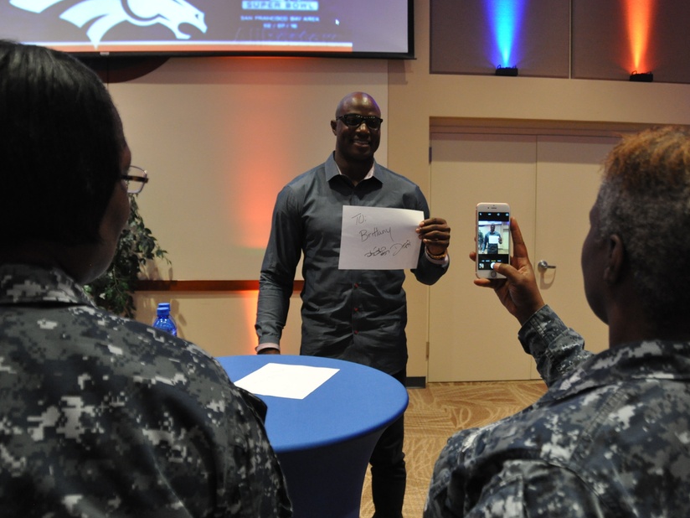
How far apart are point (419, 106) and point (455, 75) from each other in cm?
36

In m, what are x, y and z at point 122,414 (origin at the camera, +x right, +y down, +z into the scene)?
(-0.22, 0.16, 0.57)

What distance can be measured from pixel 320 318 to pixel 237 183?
2250mm

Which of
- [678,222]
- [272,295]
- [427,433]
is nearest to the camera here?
[678,222]

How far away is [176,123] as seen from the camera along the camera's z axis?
402 centimetres

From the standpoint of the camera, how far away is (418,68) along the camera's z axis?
4.06 meters

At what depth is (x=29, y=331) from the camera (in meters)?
0.56

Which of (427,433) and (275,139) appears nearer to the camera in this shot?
(427,433)

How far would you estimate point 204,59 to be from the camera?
3971mm

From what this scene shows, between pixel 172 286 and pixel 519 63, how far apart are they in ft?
10.2

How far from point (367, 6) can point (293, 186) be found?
232 cm

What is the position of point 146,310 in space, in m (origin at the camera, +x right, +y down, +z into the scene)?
(-1.46, 0.38, 4.13)

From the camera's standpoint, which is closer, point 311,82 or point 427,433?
point 427,433

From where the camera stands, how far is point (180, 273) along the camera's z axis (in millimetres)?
4091

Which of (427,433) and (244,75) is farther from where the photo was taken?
(244,75)

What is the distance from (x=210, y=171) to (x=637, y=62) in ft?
11.2

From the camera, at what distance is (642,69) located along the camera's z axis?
4.28m

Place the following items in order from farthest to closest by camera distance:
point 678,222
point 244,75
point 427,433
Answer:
point 244,75
point 427,433
point 678,222

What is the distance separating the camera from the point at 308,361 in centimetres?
167

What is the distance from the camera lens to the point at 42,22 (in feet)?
12.9

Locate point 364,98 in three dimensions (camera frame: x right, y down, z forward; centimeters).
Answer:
(8, -61, 211)

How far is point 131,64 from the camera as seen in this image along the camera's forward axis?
3.97 m

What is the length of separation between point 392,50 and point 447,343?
7.43 feet
